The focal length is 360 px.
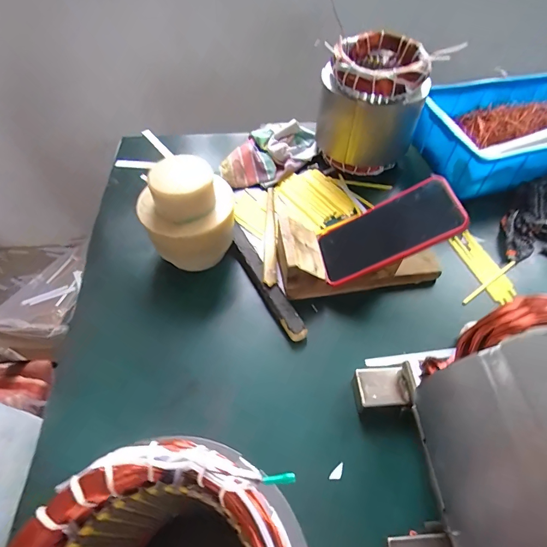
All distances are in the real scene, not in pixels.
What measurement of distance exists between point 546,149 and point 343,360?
45.4 centimetres

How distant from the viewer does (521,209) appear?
0.54 meters

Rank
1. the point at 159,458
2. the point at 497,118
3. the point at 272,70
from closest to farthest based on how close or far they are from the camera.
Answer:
the point at 159,458 < the point at 497,118 < the point at 272,70

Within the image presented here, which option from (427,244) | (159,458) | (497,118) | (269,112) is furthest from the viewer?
(269,112)

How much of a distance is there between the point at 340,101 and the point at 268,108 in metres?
0.51

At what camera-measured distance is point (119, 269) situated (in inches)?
19.18

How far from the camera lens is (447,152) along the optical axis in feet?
1.91

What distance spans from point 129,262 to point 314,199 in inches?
11.28

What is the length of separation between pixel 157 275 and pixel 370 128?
1.313ft

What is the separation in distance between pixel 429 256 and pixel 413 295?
55 mm

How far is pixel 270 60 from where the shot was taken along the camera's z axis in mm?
972

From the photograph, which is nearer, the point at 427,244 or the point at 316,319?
the point at 427,244

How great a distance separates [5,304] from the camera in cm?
84.9

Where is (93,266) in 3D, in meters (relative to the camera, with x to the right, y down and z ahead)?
(-0.242, -0.010, 0.485)

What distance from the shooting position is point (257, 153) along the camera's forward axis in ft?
1.89

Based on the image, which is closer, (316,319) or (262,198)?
(316,319)

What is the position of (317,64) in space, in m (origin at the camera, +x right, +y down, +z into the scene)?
(0.095, -0.445, 0.767)

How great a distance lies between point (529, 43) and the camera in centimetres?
57.1

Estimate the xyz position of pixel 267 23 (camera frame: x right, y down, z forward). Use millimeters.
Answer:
(-14, -611, 881)

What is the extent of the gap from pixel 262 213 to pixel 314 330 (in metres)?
0.20

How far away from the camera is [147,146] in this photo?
0.64 metres

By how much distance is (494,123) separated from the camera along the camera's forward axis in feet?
2.08

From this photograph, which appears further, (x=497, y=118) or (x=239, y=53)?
(x=239, y=53)
